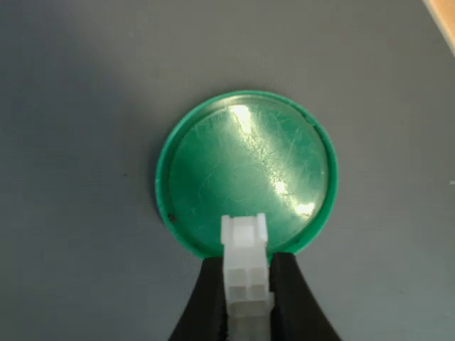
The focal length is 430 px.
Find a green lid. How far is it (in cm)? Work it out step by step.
Location: (249, 153)
Edge pixels: (155, 175), (336, 171)
Apparent size = √((336 - 155)² + (175 - 171)²) = 181 px
Actual size ≈ 8.5 cm
Distance from the camera = focal length × actual size / apparent size = 430 × 8.5 / 181 = 20.2 cm
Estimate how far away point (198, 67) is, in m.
0.192
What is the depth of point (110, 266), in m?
0.207
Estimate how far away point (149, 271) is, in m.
0.210
